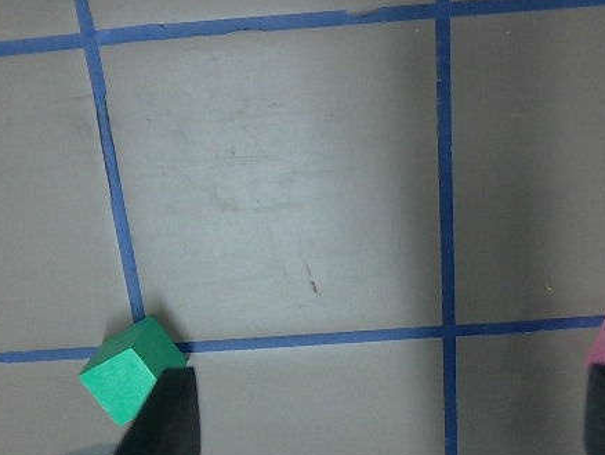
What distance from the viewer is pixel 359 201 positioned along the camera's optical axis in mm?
462

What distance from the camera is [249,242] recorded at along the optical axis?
0.479 meters

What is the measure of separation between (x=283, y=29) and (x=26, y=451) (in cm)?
40.2

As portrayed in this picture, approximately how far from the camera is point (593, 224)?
455 mm

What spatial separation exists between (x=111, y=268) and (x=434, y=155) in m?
0.253

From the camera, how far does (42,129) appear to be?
1.518ft

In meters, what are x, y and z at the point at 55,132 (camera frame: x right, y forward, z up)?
(-0.172, 0.463, 0.067)

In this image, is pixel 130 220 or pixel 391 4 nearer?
pixel 391 4

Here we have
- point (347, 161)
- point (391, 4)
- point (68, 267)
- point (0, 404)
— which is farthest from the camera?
point (0, 404)

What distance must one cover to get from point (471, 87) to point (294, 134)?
12.5cm

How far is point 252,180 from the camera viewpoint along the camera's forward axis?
46.4 cm

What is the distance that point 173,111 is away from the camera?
1.482ft

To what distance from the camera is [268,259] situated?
1.580ft

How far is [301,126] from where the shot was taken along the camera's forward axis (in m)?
0.448

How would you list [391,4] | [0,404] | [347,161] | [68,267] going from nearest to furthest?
1. [391,4]
2. [347,161]
3. [68,267]
4. [0,404]

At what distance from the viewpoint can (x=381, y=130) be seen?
445mm

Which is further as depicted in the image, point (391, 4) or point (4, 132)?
point (4, 132)

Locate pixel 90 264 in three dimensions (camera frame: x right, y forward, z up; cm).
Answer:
(-15.8, 49.4, -2.8)

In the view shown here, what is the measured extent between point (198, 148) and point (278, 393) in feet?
0.667

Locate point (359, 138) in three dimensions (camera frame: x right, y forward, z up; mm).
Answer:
(40, 448, 62)

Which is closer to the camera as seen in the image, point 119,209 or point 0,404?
point 119,209

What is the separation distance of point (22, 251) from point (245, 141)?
0.617ft

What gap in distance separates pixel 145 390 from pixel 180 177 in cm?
15.2
